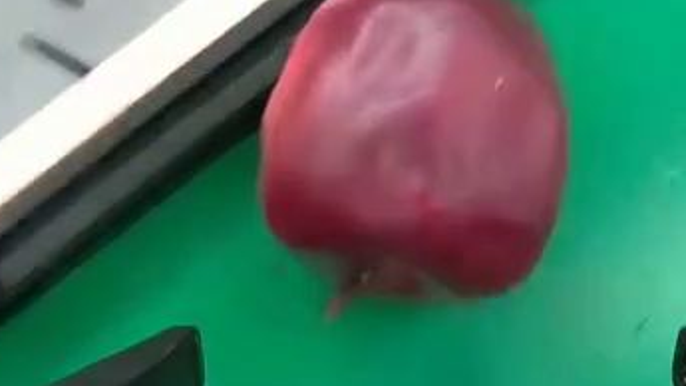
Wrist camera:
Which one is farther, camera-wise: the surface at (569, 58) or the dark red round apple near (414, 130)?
surface at (569, 58)
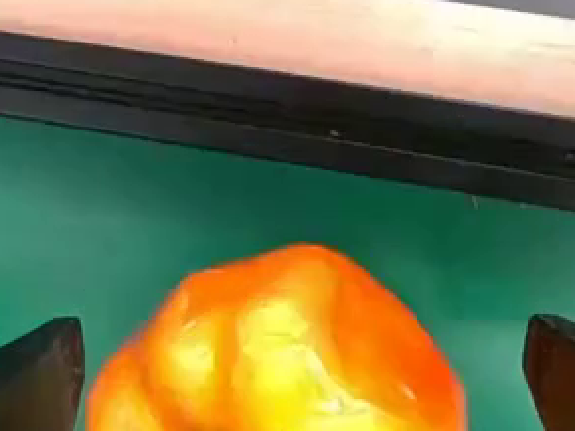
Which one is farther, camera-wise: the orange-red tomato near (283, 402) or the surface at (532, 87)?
surface at (532, 87)
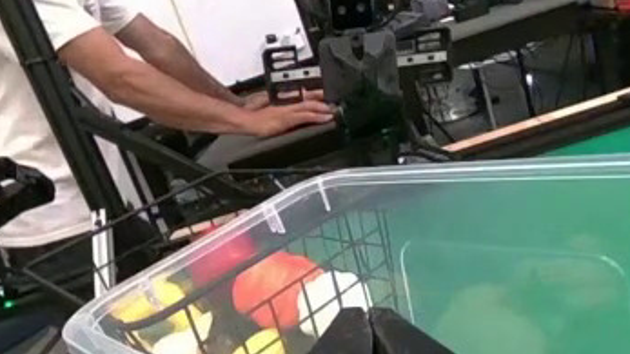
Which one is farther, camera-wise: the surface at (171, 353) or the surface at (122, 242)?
surface at (122, 242)
